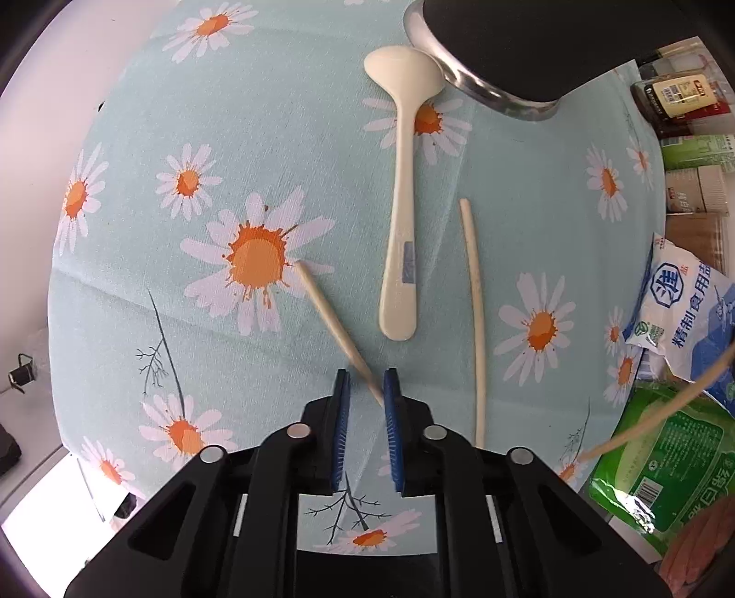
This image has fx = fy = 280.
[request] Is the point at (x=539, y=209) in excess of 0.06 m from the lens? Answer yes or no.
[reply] yes
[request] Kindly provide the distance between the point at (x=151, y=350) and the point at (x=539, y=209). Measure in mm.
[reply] 218
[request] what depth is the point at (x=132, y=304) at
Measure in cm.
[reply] 10.5
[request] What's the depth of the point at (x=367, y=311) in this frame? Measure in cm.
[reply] 12.4
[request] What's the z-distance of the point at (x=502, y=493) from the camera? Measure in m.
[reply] 0.059
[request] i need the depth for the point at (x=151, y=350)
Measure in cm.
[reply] 11.0
